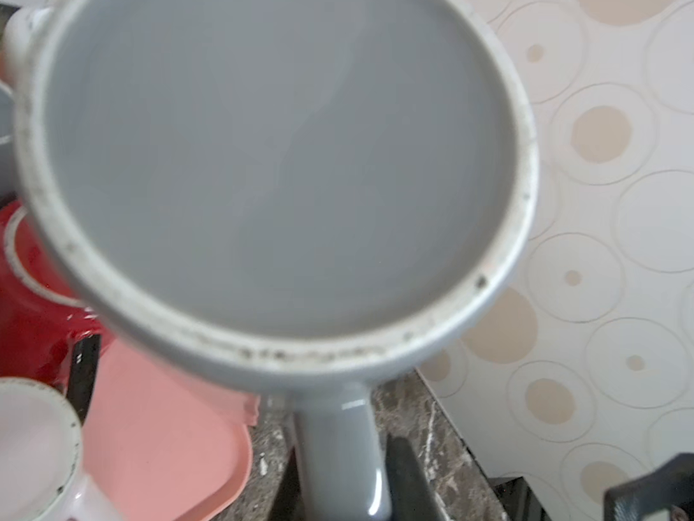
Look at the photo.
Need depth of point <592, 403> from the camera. Measured from the camera, point <592, 403> is 53.9 centimetres away.
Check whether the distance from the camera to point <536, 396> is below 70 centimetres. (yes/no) yes
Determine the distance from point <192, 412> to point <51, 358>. Going straight from point <192, 412> to point <51, 358> covers 11.6 centimetres.
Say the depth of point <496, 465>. Looking through the camera, point <496, 465> is about 62.2 centimetres away.
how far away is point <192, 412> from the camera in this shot The z-distance from the camera to point <192, 412> is 32.8 centimetres.
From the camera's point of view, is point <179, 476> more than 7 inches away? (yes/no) yes
